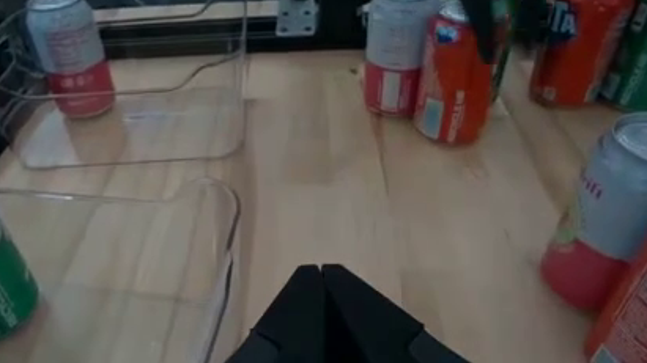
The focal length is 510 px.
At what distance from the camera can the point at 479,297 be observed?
367mm

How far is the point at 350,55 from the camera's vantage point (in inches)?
26.00

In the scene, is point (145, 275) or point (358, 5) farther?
point (358, 5)

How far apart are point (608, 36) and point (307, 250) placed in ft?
1.152

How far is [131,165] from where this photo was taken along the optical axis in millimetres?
483

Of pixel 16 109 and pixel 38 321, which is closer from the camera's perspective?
pixel 38 321

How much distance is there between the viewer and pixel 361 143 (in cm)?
51.1

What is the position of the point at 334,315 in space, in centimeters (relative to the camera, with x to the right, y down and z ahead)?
(0.2, 2.1, 8.1)

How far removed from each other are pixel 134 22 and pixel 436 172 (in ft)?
1.659

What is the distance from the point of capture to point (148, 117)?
1.811ft

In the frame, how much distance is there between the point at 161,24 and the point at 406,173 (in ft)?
1.474

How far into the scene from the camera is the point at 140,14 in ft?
2.490

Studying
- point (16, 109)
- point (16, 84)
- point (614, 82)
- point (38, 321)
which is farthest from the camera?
point (614, 82)

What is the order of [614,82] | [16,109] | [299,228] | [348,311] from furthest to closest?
[614,82], [16,109], [299,228], [348,311]

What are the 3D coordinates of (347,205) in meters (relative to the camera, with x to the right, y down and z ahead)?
(0.019, 0.021, 0.442)

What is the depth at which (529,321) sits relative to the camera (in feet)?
1.156

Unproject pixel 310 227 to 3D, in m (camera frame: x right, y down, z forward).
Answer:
(-0.012, 0.038, 0.420)

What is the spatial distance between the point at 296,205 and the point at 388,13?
19.5 centimetres

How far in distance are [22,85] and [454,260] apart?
1.468 feet

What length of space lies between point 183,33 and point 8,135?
11.74 inches

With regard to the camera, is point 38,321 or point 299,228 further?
point 299,228

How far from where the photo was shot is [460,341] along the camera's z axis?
33.9 cm

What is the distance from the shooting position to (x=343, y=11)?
655mm
